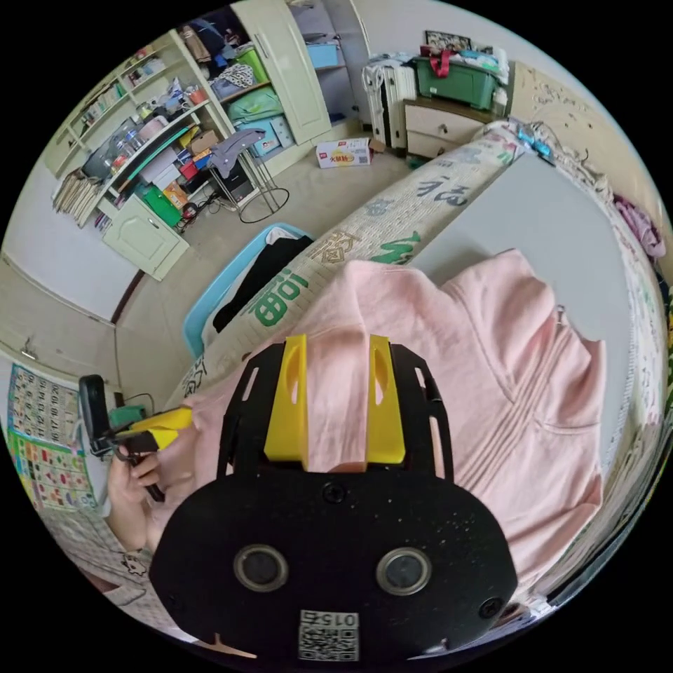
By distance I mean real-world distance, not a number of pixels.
how far pixel (407, 179) from pixel (380, 206)
Answer: 4.9 in
What's the distance to pixel (394, 252) from the camera position?
Answer: 9.3 in
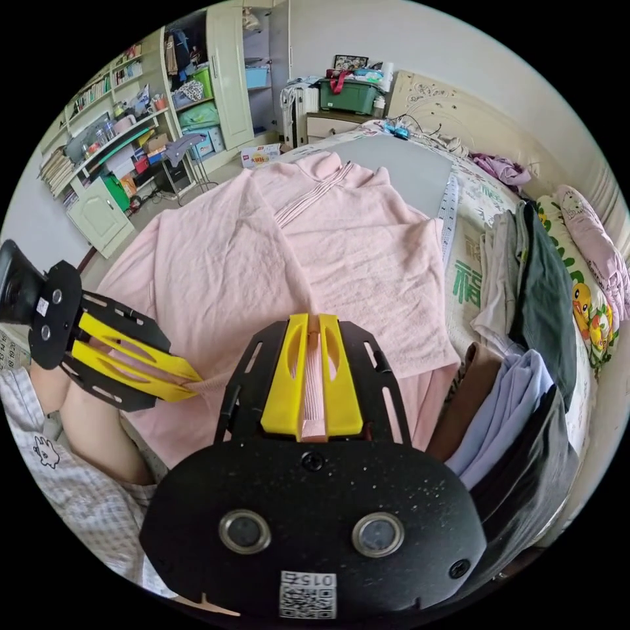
how far pixel (205, 300) from pixel (394, 319)
Answer: 8.8 in
What's the distance to pixel (413, 311) from the camera position?
Answer: 8.0 in
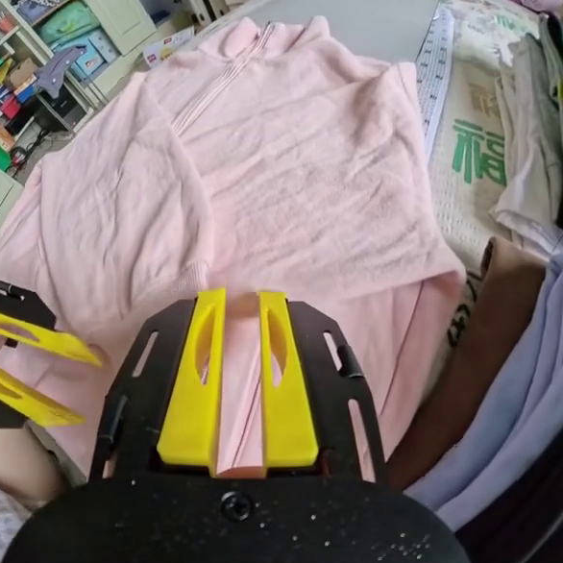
how far pixel (183, 137) from pixel (211, 71)
Answer: 6.3 in
What's the distance to pixel (183, 137) from the camera position?
Answer: 10.4 in
